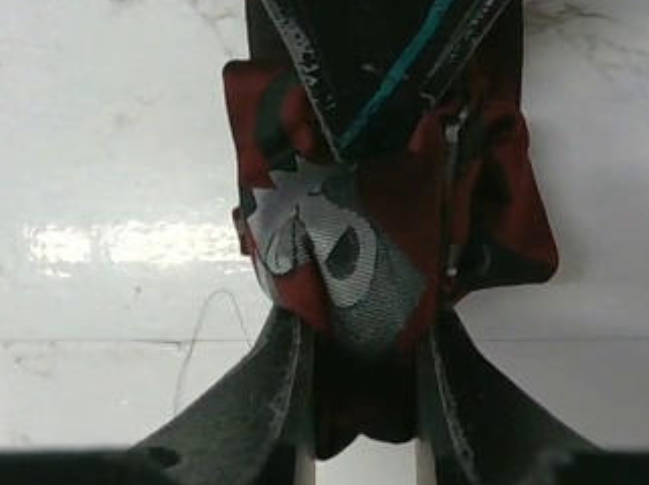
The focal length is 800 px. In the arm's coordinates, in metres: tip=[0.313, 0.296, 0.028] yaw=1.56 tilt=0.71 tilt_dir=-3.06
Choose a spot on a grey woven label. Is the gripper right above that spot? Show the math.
Grey woven label: at (334, 261)
Going straight down, the gripper lands at: (372, 308)
Gap right in the picture ≈ -0.002 m
Gap up in the picture ≈ 0.017 m
Picture right, in the arm's axes = (cos(yaw), sin(yaw)) = (cos(1.56), sin(1.56)) = (0.011, 1.000)
Picture up, in the arm's axes = (-sin(yaw), cos(yaw)) = (-1.000, 0.011)
Move = gap right × picture right + gap up × picture up = -0.002 × (0.011, 1.000) + 0.017 × (-1.000, 0.011) = (-0.017, -0.002) m
New position = tip + move = (0.313, 0.296) + (-0.017, -0.002) = (0.296, 0.294) m
Distance to move = √((-0.017)² + (-0.002)²) = 0.017 m
Lined up (within 0.02 m)? 0.017 < 0.02, so yes
